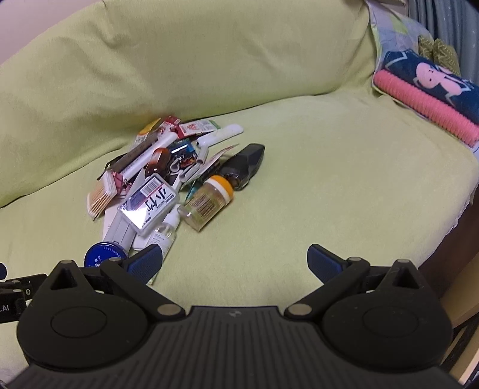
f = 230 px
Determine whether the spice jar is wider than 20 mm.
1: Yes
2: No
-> 1
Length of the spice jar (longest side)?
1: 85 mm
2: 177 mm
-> 1
